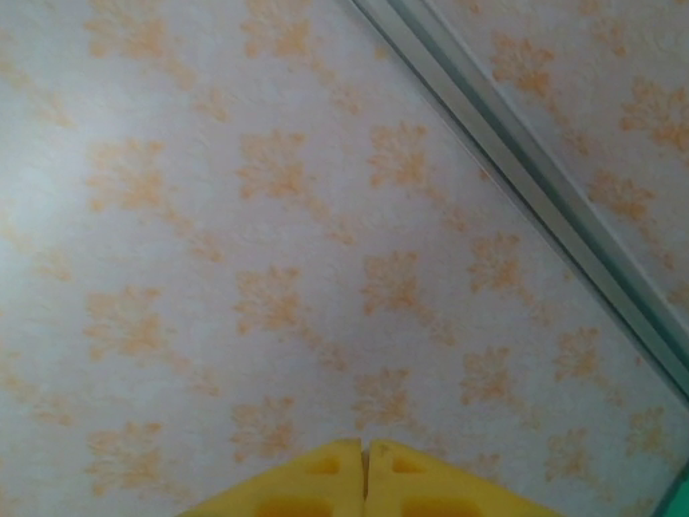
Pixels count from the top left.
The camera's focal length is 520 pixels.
Prompt: Camera-to-surface at (222, 231) range in centimeters?
Response: It's about 36.0 cm away.

Prompt: distance camera the surface at (278, 70)
Use centimeters.
Response: 36.0 cm.

Prompt: Can you estimate how far the surface at (332, 398) is from the surface at (574, 417) in centimeters?
Response: 23.4 cm or so.

Prompt: Need depth of the surface at (574, 417) from the camera. Use centimeters.
Response: Depth: 46.5 cm.

